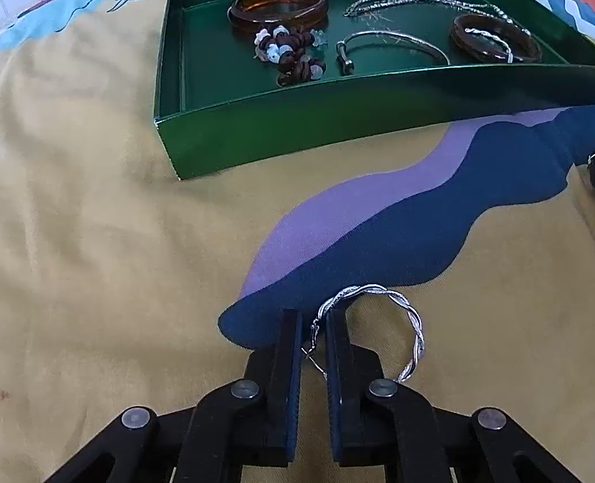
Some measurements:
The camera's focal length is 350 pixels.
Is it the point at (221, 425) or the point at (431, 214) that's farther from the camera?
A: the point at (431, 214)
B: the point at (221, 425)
A
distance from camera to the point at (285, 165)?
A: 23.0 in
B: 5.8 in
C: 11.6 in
B
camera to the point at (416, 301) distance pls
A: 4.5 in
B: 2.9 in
A
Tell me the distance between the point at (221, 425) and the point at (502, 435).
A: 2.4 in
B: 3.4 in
A
